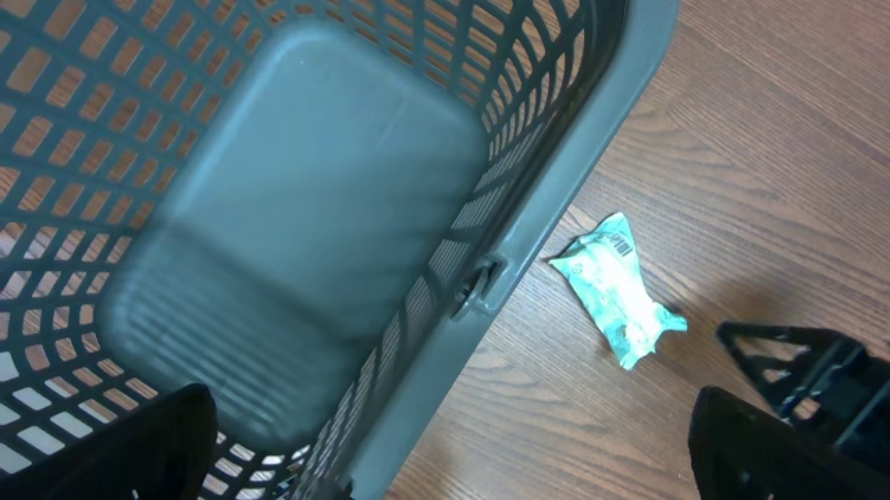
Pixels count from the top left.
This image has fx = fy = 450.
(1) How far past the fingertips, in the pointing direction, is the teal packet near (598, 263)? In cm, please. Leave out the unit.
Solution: 31.8
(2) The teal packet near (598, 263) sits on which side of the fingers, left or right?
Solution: right
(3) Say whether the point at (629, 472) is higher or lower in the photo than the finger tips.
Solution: lower
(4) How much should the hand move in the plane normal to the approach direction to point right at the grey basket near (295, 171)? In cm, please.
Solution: left 14.1; down 4.5
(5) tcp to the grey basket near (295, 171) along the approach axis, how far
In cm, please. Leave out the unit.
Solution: 33.6
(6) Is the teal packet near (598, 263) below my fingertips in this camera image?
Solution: no
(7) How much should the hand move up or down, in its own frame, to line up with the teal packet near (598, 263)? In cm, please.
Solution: down 13.1
